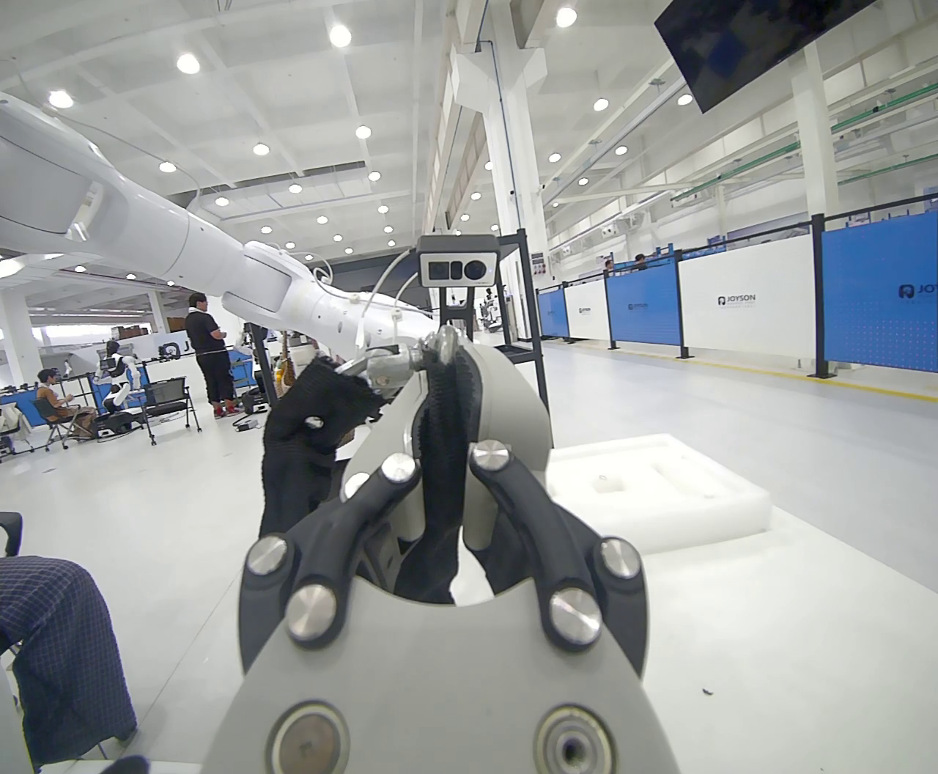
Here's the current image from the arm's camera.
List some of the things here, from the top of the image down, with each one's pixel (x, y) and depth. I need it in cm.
1. black flat screen: [719, 47], 200.1 cm
2. white partition panel: [760, 298], 277.0 cm
3. white partition panel: [585, 302], 507.6 cm
4. blue partition panel: [643, 303], 404.0 cm
5. blue partition panel: [552, 306], 586.8 cm
6. white humanoid robot: [122, 372], 430.2 cm
7. black folding chair: [163, 398], 411.0 cm
8. white foam block: [656, 493], 43.2 cm

